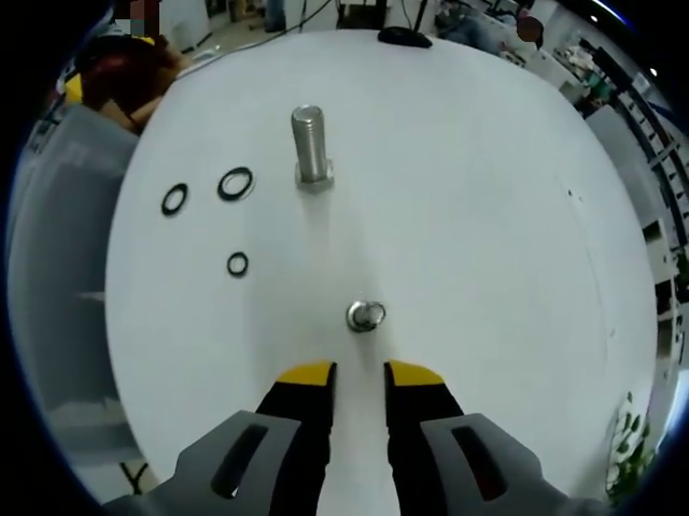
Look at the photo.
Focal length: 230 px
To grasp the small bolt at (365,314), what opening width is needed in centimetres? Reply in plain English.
The small bolt at (365,314) has a width of 2.5 cm.
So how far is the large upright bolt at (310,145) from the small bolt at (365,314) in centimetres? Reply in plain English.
Measured in 3D, the distance from the large upright bolt at (310,145) to the small bolt at (365,314) is 11.2 cm.
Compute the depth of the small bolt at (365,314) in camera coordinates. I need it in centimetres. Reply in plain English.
The picture puts the small bolt at (365,314) at a depth of 14.4 cm.
